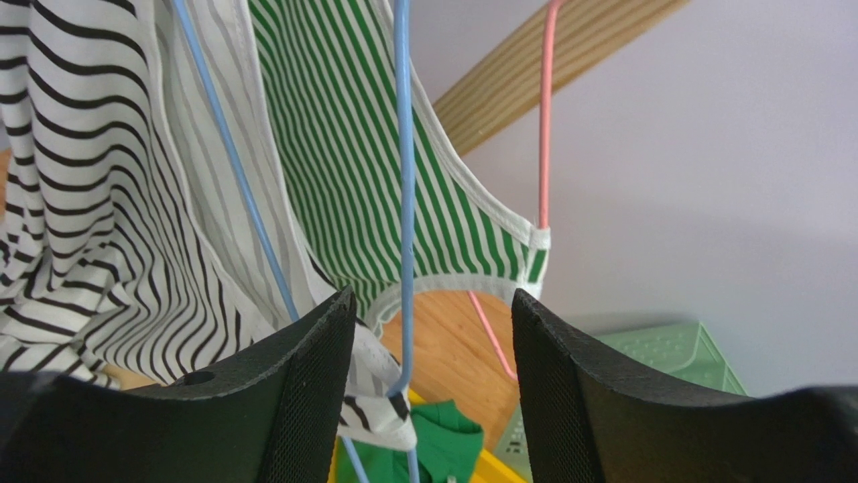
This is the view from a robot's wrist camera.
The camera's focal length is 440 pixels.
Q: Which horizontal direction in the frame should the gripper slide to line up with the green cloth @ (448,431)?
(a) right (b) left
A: a
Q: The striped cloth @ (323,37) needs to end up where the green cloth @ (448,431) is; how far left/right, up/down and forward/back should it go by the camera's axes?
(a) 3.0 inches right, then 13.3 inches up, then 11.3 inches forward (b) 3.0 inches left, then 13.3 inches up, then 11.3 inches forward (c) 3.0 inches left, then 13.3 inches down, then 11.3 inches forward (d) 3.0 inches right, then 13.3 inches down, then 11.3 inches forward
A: d
